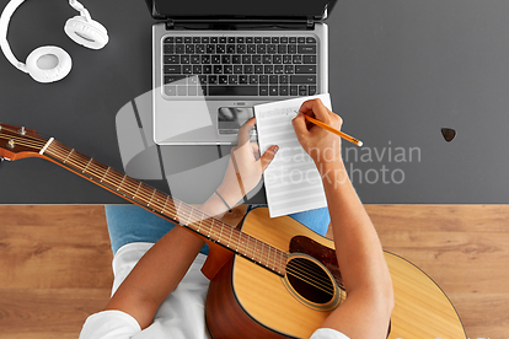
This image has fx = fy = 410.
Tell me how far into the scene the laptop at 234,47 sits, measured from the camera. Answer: Roughly 769 mm
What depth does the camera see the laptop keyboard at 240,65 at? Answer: Roughly 772 mm
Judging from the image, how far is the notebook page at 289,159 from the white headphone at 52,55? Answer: Roughly 474 mm
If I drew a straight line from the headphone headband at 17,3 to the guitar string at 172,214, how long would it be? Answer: Roughly 475 mm
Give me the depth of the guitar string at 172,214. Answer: Roughly 731 mm
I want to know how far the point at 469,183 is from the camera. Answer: Roughly 793 mm
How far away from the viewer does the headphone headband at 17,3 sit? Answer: Roughly 750 mm
